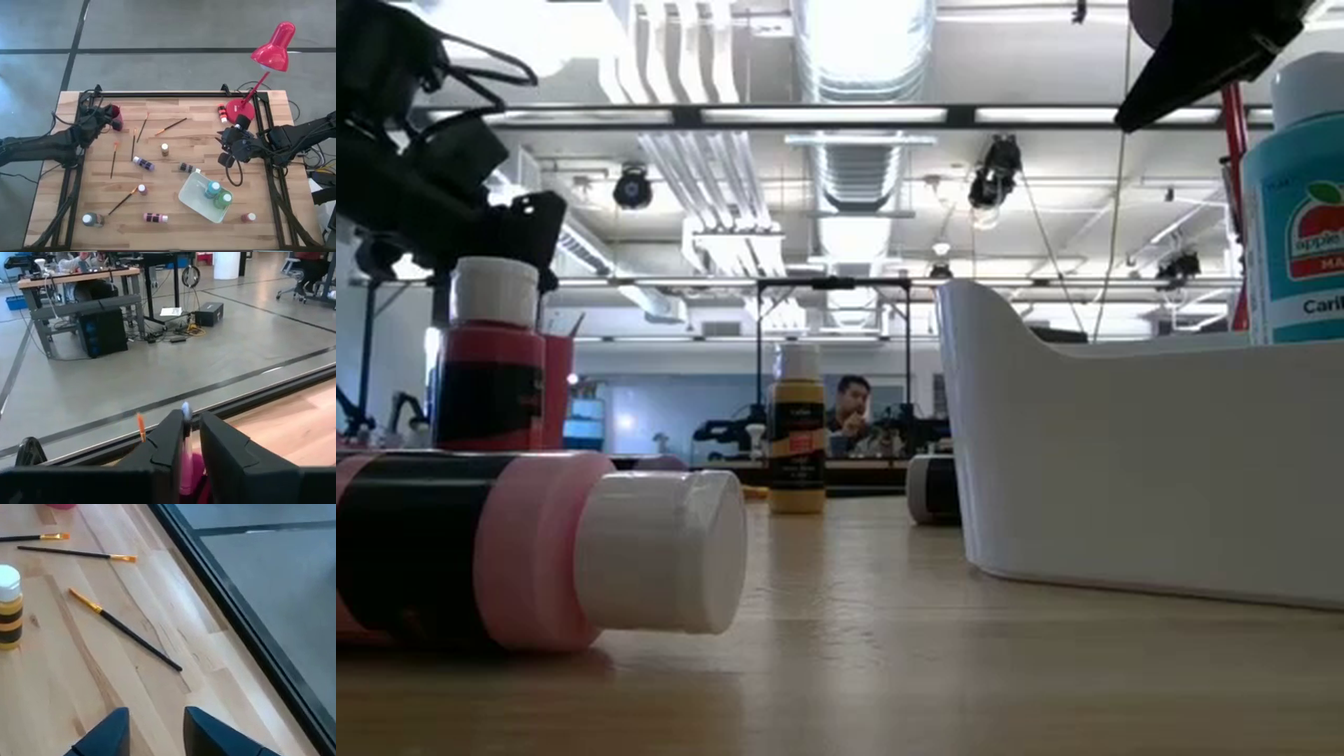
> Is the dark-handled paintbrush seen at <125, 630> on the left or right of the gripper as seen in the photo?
left
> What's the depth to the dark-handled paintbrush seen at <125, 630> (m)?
0.424 m
